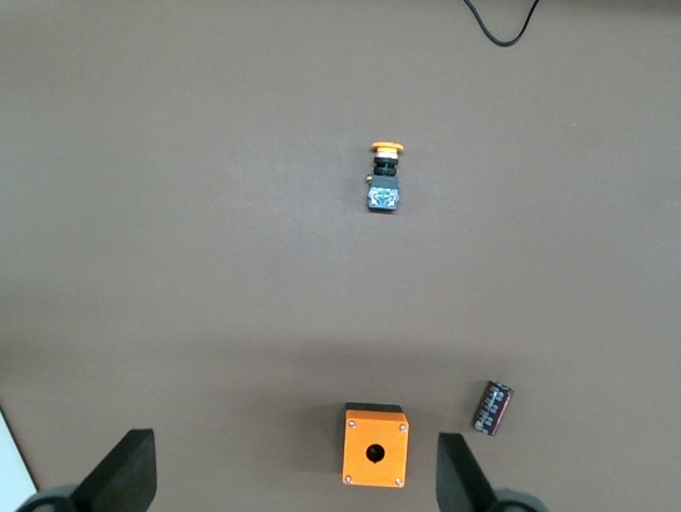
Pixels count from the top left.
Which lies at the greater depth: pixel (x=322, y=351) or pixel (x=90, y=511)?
Pixel (x=322, y=351).
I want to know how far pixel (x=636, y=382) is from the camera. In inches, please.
24.1 inches.
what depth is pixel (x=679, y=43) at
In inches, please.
24.0 inches.
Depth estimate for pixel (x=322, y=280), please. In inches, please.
24.0 inches.
